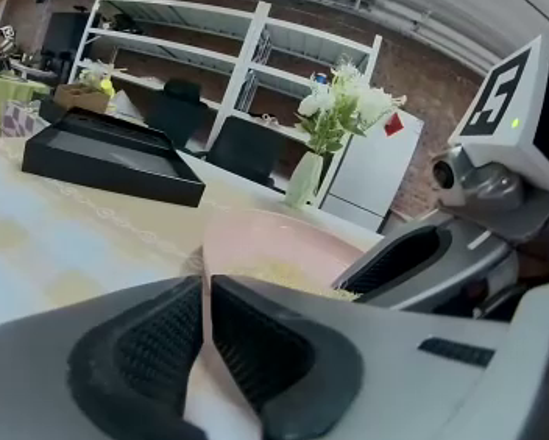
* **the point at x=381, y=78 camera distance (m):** 2.2
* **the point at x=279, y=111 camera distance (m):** 2.3
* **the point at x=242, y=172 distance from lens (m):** 1.6
